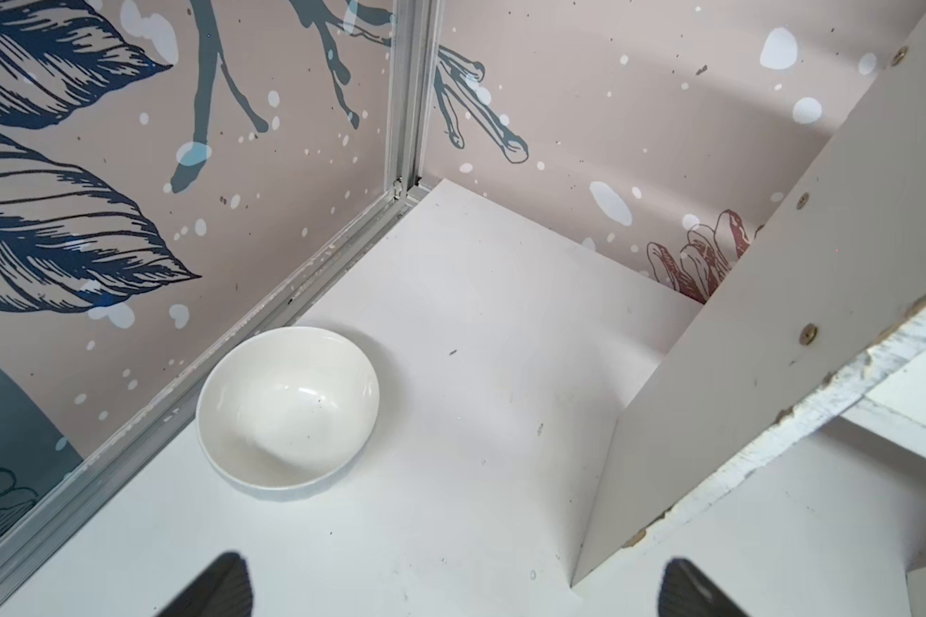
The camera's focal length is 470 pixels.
I want a half-size crop that includes the white bowl seen at (x=289, y=406). Which half do I discard, right or left? Return JSON.
Answer: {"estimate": "right"}
Which side of centre, left or right, is the only one the white bowl seen at (x=289, y=406) is present in? Return JSON.
Answer: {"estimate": "left"}
